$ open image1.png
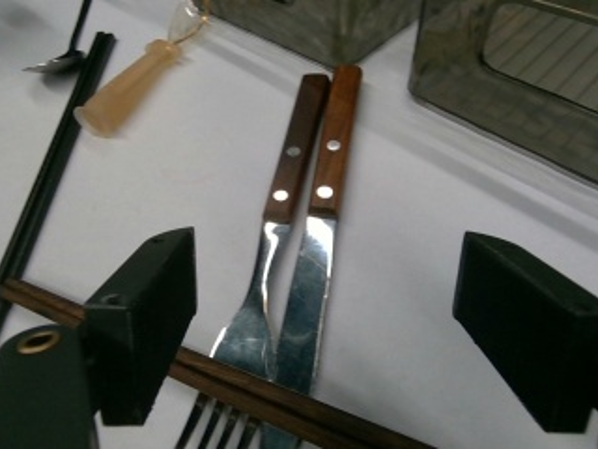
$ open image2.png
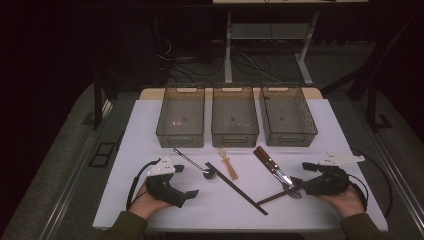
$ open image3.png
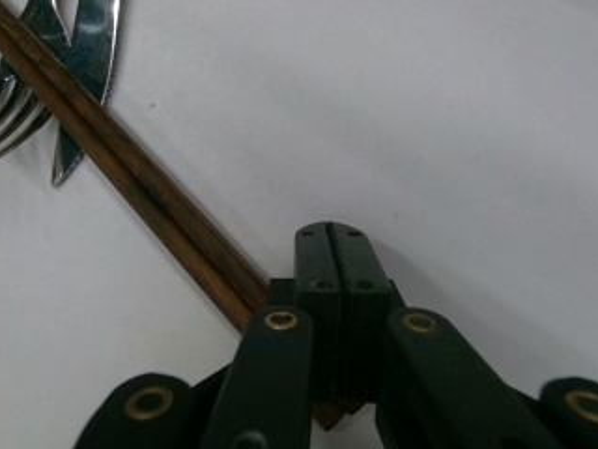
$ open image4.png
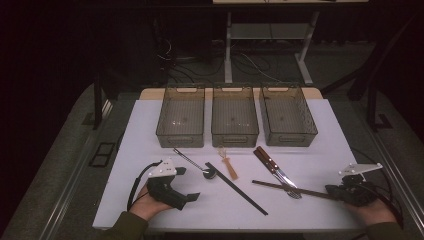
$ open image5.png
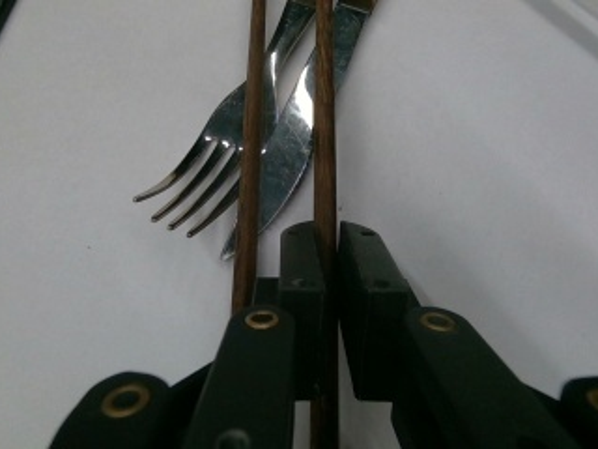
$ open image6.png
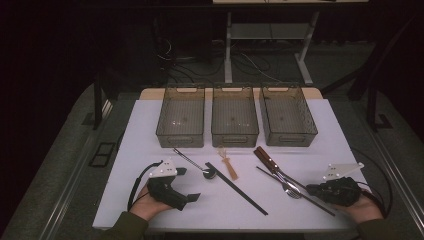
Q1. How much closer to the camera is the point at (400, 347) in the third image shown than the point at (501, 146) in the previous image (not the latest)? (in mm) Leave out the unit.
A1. 71

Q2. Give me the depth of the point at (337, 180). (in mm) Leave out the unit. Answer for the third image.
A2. 124

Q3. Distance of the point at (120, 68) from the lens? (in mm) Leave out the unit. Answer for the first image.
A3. 265

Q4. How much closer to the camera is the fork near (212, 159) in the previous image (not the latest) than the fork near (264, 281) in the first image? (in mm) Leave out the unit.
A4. 29

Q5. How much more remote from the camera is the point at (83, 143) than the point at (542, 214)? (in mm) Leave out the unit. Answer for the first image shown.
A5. 54

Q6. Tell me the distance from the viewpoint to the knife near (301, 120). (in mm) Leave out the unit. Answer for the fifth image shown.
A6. 136

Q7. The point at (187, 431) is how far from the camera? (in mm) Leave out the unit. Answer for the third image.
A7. 52

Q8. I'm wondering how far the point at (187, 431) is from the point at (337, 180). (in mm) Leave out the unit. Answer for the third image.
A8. 87

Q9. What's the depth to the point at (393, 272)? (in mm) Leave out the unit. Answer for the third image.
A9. 119

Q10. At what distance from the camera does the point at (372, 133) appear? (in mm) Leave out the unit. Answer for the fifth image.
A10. 137

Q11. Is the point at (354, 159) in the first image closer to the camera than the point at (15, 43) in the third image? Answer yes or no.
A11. no

